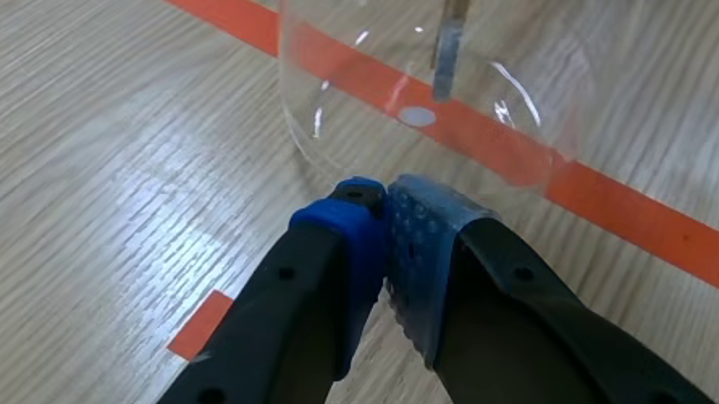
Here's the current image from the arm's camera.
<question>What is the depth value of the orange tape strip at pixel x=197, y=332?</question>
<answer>Estimated at 16.3cm.</answer>
